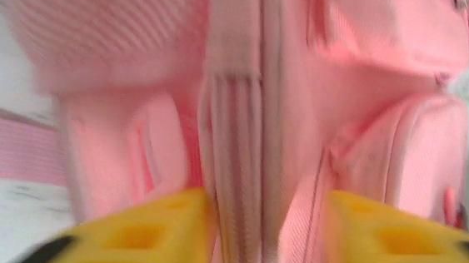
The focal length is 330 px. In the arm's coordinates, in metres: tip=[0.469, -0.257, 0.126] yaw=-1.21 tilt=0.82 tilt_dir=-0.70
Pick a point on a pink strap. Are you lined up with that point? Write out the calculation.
Pink strap: at (30, 156)
Where the gripper would land if it went straight down: (132, 138)
Error right in the picture ≈ -0.045 m
Error up in the picture ≈ -0.001 m
Picture right, in the arm's axes = (cos(yaw), sin(yaw)) = (cos(-1.21), sin(-1.21)) = (0.353, -0.936)
Picture up, in the arm's axes = (-sin(yaw), cos(yaw)) = (0.936, 0.353)
Move = error right × picture right + error up × picture up = -0.045 × (0.353, -0.936) + (-0.001) × (0.936, 0.353) = (-0.017, 0.042) m
New position = tip + move = (0.469, -0.257) + (-0.017, 0.042) = (0.452, -0.215) m
Length of the move = √((-0.017)² + 0.042²) = 0.045 m
Lined up (within 0.02 m)? 0.045 ≥ 0.02, so no
